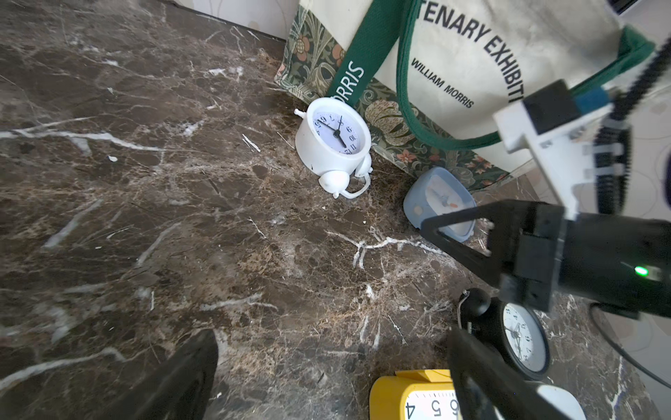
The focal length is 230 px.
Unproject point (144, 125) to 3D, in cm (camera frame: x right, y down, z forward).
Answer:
(-17.7, -7.4, 22.1)

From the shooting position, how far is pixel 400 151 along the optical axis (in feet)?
1.156

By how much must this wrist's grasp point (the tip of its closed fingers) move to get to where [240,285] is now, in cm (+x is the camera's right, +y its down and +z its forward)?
(-7.9, 1.0, 10.6)

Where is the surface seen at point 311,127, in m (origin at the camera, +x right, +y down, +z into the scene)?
(-0.023, -0.085, 0.259)

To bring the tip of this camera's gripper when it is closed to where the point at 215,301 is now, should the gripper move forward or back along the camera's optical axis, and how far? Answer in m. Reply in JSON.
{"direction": "forward", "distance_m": 0.093}

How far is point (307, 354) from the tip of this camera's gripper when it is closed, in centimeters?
12.8

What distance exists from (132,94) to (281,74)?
0.168 metres

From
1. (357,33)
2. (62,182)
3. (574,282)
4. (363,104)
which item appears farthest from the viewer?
(363,104)

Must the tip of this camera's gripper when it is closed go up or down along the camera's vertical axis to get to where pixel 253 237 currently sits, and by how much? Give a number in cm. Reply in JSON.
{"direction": "up", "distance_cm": 2.6}

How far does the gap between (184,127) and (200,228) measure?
0.338 ft

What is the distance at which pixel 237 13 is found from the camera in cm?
35.6

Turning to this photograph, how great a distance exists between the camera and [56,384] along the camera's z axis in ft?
0.452

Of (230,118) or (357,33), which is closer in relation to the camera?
(357,33)

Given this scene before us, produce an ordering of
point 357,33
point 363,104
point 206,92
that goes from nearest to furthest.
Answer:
point 357,33 < point 206,92 < point 363,104

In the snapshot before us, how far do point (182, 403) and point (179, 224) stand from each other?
0.155m

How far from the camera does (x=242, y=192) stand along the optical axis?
0.236 metres

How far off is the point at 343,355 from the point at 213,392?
10.7 cm

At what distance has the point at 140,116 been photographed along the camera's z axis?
0.222 meters

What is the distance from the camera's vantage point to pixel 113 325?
0.158 m

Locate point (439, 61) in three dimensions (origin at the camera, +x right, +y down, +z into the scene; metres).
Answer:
(0.103, -0.134, 0.226)

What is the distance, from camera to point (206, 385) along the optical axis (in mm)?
87

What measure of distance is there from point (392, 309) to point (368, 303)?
0.030 meters

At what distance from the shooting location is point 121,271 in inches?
6.74

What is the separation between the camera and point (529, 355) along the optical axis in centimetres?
26.5

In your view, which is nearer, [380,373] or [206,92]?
[380,373]

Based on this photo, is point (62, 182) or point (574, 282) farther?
point (62, 182)

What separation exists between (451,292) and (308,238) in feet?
0.659
